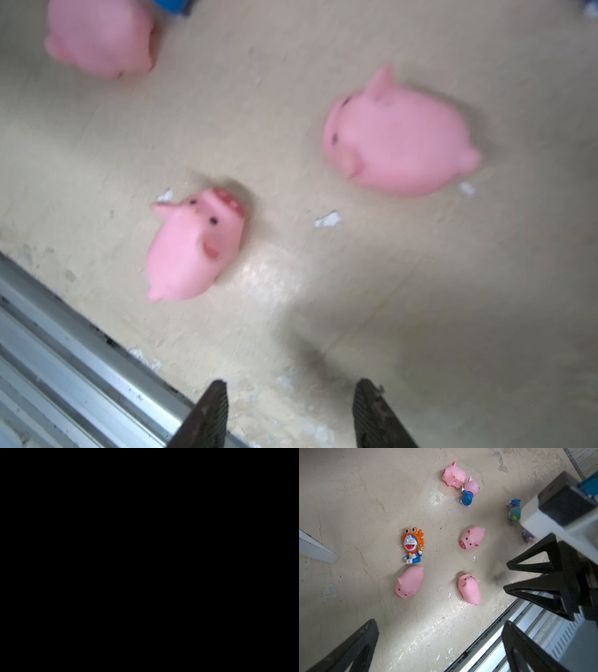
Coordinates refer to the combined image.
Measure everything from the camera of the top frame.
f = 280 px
From where the fingers are now, what move reaches the pig seen at [194, 247]? Give all three directions. Report lengths in millimetres.
Left: 35 mm, up: 37 mm, forward: 32 mm

